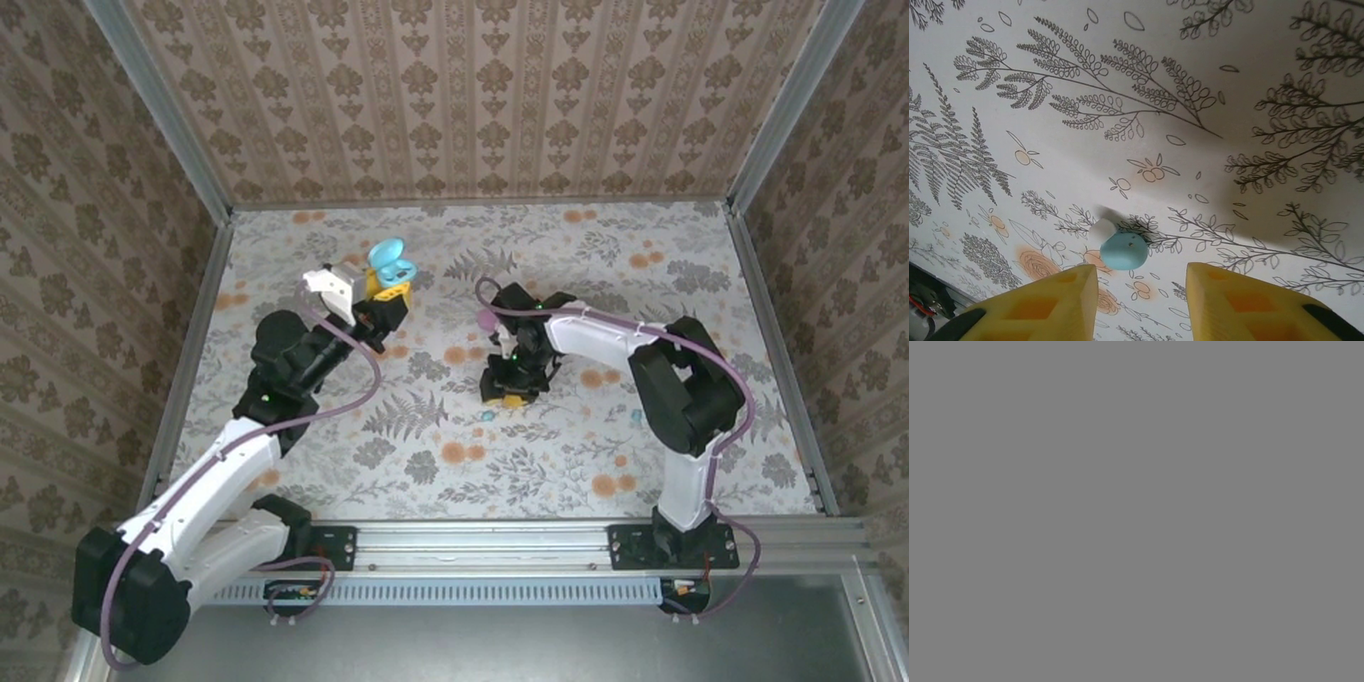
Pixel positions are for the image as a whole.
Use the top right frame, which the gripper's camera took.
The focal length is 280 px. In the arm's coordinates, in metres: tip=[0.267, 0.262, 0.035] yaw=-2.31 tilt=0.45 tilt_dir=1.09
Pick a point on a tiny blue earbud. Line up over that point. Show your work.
Tiny blue earbud: at (1124, 250)
Going straight down, the gripper lands at: (1167, 227)
Error right in the image ≈ -0.015 m
Error up in the image ≈ -0.010 m
Image right, in the arm's axes = (cos(yaw), sin(yaw)) = (cos(-2.31), sin(-2.31)) = (-0.674, -0.739)
Image up, in the arm's axes = (-sin(yaw), cos(yaw)) = (0.739, -0.674)
Move = error right × image right + error up × image up = -0.015 × (-0.674, -0.739) + (-0.010) × (0.739, -0.674) = (0.003, 0.018) m
Target = tip + move = (0.267, 0.262) + (0.003, 0.018) = (0.270, 0.280) m
Distance to move = √(0.003² + 0.018²) = 0.018 m
Lined up to begin with (within 0.02 m)? 0.018 < 0.02, so yes
